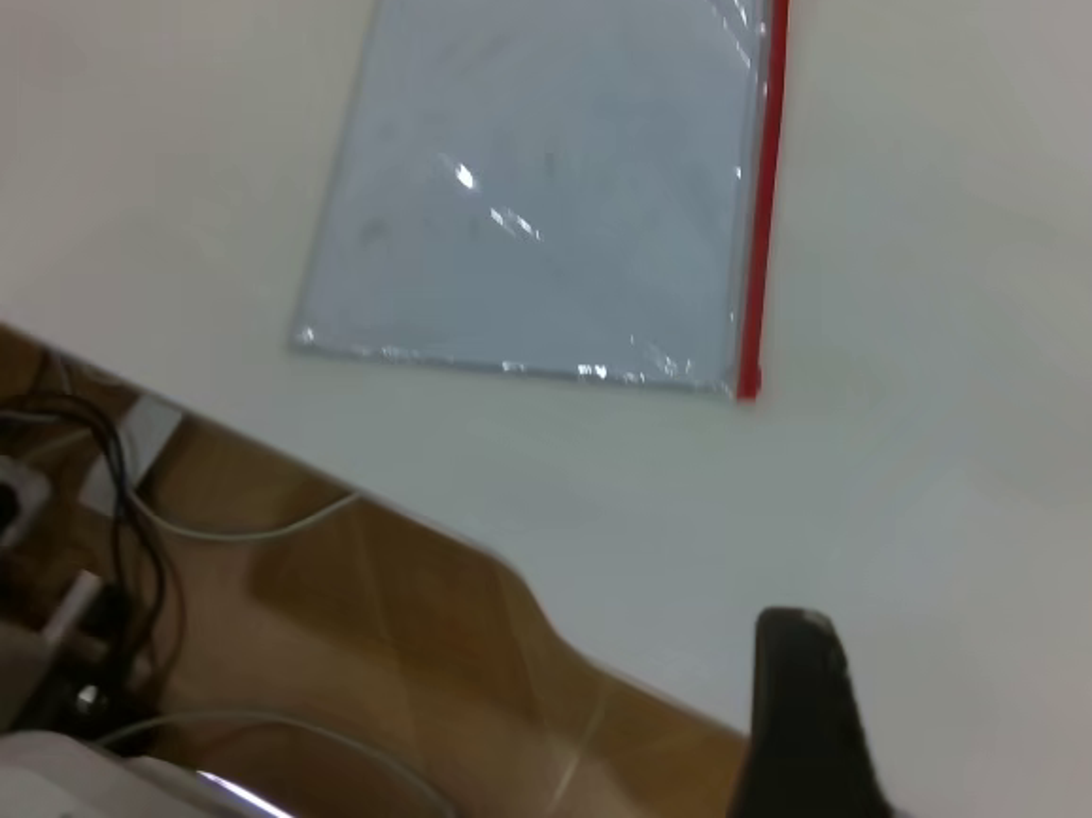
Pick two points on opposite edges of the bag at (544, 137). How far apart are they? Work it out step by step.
True size ≈ 23.1 cm
Opposite edges: (343, 121), (775, 157)
Size in pixels = √((775 - 343)² + (157 - 121)²) = 433 px
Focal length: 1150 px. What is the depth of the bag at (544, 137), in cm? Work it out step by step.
Distance = focal length × true size / size in pixels = 1150 × 23.1 / 433 = 61.4 cm
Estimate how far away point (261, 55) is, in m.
0.64
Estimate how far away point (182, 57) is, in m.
0.64
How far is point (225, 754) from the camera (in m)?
1.21
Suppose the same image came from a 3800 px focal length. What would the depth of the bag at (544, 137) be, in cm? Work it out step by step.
Distance = focal length × true size / size in pixels = 3800 × 23.1 / 433 = 202.7 cm
